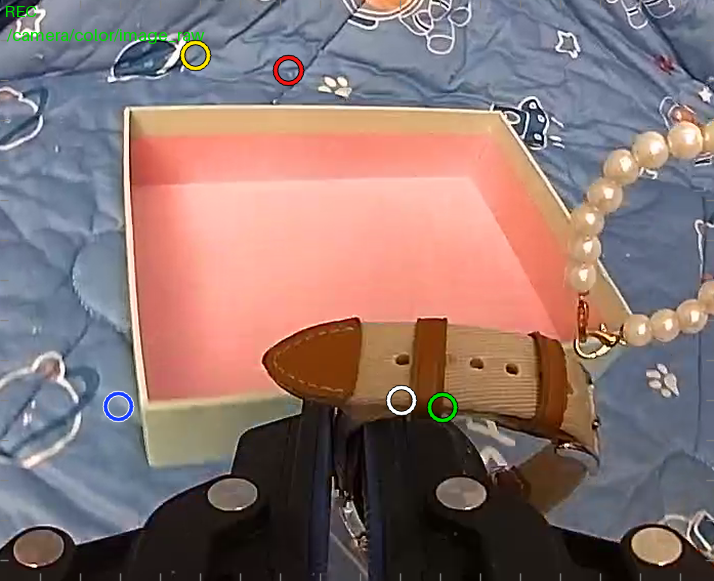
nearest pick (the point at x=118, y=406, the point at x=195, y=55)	the point at x=118, y=406
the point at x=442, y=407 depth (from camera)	9.3 centimeters
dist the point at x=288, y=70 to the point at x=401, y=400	32.7 centimeters
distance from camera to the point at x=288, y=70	37.8 centimeters
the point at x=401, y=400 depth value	9.4 centimeters
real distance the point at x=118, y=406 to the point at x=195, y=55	23.5 centimeters
